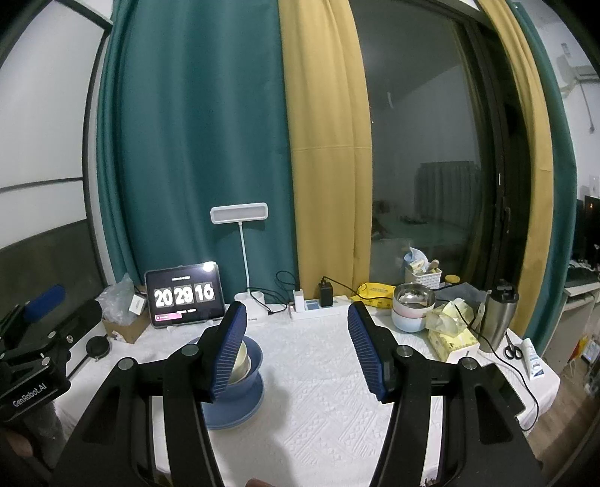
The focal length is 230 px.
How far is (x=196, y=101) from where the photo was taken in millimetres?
555

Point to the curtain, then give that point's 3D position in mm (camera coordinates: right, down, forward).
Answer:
[195,150], at (-309, -285, 612)

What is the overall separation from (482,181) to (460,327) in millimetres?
1003

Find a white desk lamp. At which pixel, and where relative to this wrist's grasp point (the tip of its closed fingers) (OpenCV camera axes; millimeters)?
(239, 218), offset (-155, -105, 475)

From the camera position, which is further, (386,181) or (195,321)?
(386,181)

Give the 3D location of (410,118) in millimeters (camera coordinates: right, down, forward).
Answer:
(509, -564, 840)

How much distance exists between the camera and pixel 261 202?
0.670 m

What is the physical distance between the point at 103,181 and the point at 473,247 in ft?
5.928

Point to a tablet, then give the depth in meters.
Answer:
(185, 294), 0.640 meters

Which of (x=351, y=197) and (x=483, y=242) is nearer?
(x=351, y=197)

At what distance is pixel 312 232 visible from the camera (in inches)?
25.93

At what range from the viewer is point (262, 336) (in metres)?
0.592

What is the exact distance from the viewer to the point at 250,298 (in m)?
0.677

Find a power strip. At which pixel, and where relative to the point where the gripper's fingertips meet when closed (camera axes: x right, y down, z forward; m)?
(319, 309), offset (0.065, 0.161, 0.544)

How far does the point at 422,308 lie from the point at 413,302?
0.120 ft

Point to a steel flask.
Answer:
[499,318]

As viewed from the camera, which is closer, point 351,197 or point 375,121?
point 351,197

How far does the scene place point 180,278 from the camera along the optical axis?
649mm

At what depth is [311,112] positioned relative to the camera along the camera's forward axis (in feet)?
1.735

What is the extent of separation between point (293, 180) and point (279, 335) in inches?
16.91

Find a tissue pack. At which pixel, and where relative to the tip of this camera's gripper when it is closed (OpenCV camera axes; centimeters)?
(452, 335), offset (34.6, 16.9, 27.3)

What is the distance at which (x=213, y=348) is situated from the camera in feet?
0.253

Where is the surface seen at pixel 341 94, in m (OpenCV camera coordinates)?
(0.118, -0.396, 0.513)
